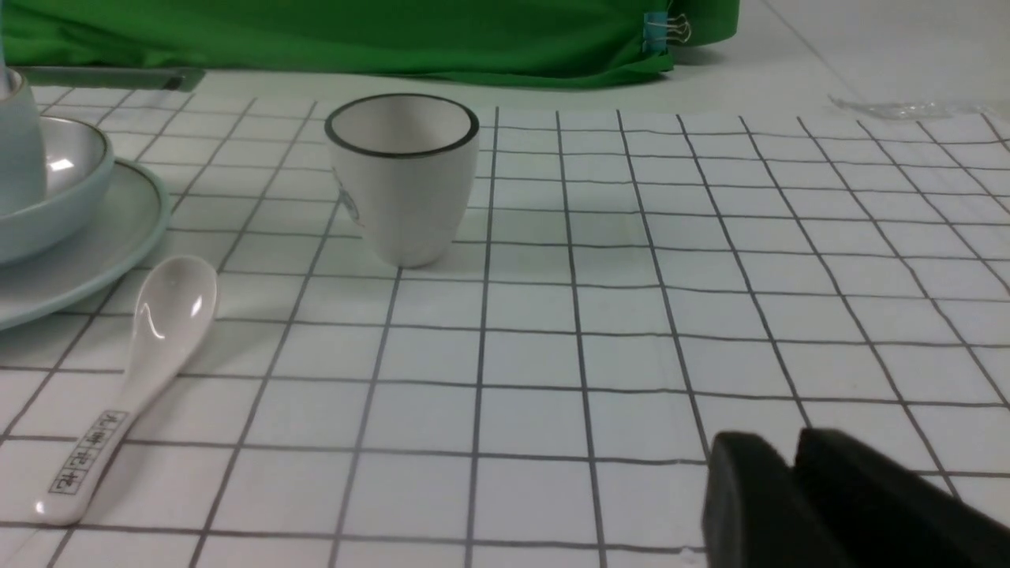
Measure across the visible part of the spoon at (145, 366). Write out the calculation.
Actual size ≈ 12.8 cm
Endpoints: (68, 524), (199, 259)
Size in pixels = √((199 − 68)² + (524 − 259)²) = 296 px
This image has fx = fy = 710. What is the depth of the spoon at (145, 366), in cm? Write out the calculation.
Distance from the camera = focal length × actual size ÷ size in pixels = 710 × 12.8 ÷ 296 = 30.7 cm
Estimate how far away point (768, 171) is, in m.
0.497
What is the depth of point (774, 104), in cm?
59.2
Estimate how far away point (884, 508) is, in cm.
8.8
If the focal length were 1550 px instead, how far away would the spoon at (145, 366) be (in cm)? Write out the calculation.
Distance from the camera = focal length × actual size ÷ size in pixels = 1550 × 12.8 ÷ 296 = 67.0 cm
